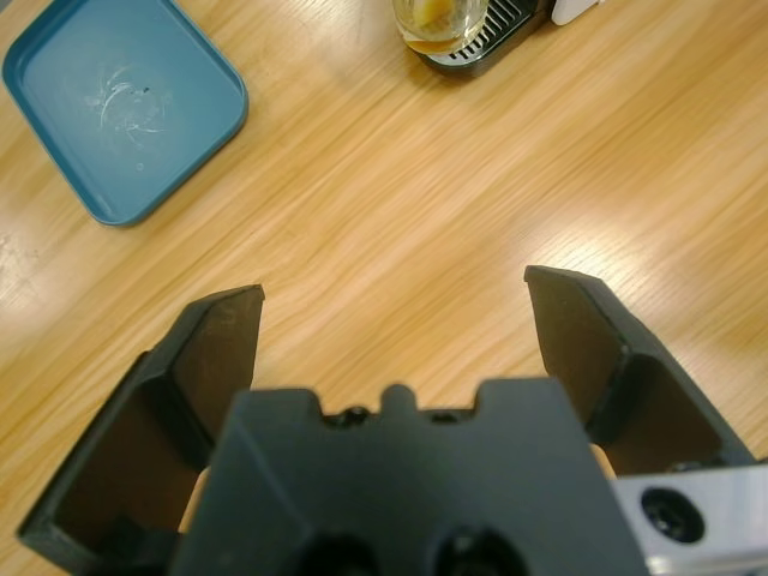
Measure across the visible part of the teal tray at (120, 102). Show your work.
Physical span ≈ 17.2 cm
Edge pixels: (49, 154), (194, 24)
Span in the image = √((194 − 49)² + (154 − 24)²) = 195 px
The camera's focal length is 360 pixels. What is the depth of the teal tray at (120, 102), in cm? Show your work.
Depth = focal length × physical span ÷ span in the image = 360 × 17.2 ÷ 195 = 31.8 cm
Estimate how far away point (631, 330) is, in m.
0.077
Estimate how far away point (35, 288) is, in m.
0.309
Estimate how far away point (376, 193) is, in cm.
27.8
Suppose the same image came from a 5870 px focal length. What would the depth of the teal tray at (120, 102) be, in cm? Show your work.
Depth = focal length × physical span ÷ span in the image = 5870 × 17.2 ÷ 195 = 517.8 cm
